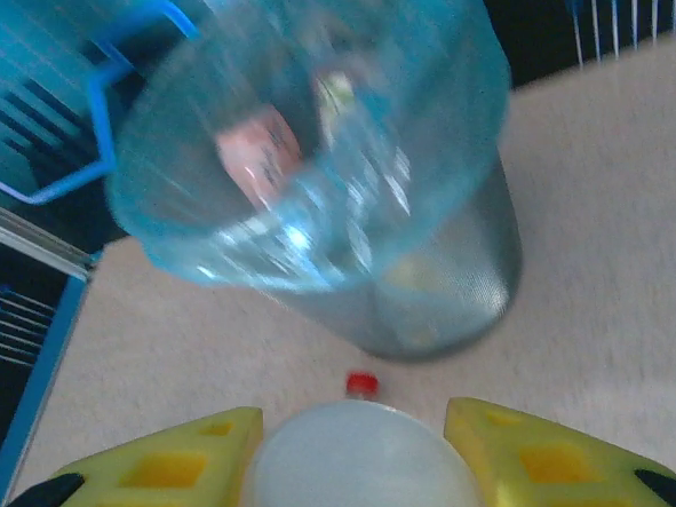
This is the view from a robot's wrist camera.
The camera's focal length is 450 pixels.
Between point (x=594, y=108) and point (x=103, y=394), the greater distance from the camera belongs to point (x=103, y=394).
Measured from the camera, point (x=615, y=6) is 45.8 cm away.
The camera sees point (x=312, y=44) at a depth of 38.6 cm.
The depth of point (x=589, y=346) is 36.7 cm.
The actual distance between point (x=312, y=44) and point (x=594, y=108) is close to 31.6 cm.
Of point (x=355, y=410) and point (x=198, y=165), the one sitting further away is point (x=198, y=165).
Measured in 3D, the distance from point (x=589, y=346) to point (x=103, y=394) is 63.8 cm.
